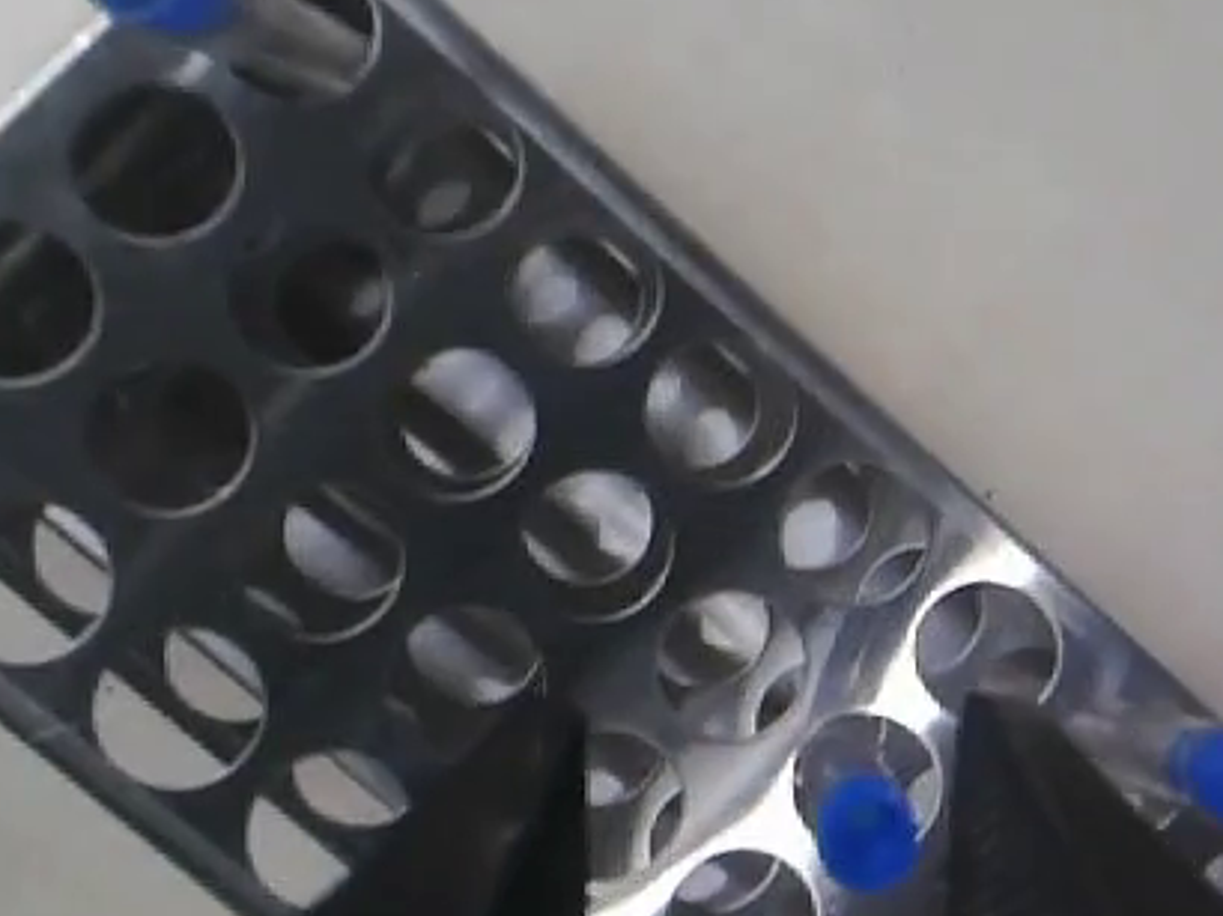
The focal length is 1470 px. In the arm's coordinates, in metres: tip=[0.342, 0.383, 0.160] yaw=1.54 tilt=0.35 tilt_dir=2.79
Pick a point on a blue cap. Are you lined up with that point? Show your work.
Blue cap: at (863, 822)
Spot straight below the gripper: (697, 620)
Offset right in the picture ≈ 0.019 m
Offset up in the picture ≈ -0.019 m
Picture right, in the arm's axes = (cos(yaw), sin(yaw)) = (cos(1.54), sin(1.54)) = (0.031, 1.000)
Picture up, in the arm's axes = (-sin(yaw), cos(yaw)) = (-1.000, 0.031)
Move = offset right × picture right + offset up × picture up = 0.019 × (0.031, 1.000) + (-0.019) × (-1.000, 0.031) = (0.020, 0.018) m
Goal = tip + move = (0.342, 0.383) + (0.020, 0.018) = (0.362, 0.401) m
Distance to move = √(0.020² + 0.018²) = 0.027 m
Lined up (within 0.02 m)? 0.027 ≥ 0.02, so no
